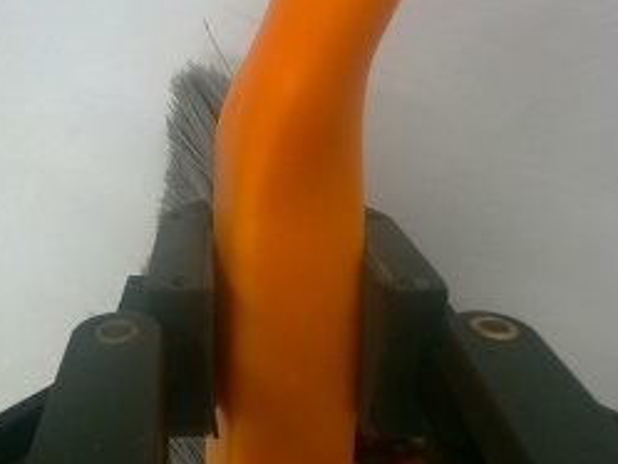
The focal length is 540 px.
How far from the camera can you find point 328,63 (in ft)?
0.223

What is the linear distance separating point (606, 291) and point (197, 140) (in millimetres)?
96

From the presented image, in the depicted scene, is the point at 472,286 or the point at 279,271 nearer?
the point at 279,271

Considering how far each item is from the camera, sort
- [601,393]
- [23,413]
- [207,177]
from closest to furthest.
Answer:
[23,413]
[601,393]
[207,177]

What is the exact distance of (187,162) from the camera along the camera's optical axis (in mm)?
139

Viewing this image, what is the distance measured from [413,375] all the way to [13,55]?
0.503 feet

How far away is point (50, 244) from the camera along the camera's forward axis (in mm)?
152

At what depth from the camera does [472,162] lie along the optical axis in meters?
0.119

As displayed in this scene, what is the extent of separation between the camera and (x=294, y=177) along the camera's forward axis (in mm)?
72

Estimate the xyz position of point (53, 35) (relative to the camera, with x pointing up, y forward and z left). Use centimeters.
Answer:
(5.9, 15.4, 7.7)

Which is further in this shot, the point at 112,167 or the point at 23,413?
the point at 112,167

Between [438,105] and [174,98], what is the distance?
66 millimetres

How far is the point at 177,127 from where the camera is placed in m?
0.141

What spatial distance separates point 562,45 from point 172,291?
92mm

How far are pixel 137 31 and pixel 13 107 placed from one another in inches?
1.94

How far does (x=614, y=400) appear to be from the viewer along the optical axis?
0.109m

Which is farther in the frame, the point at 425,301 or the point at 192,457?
the point at 192,457

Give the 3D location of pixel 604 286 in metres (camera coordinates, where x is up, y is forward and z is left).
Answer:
(-0.011, 0.111, -0.055)

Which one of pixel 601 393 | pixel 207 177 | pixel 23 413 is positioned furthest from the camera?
pixel 207 177

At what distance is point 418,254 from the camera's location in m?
0.086

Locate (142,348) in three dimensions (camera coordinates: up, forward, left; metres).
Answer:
(-0.015, 0.066, 0.021)

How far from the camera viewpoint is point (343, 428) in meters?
0.084
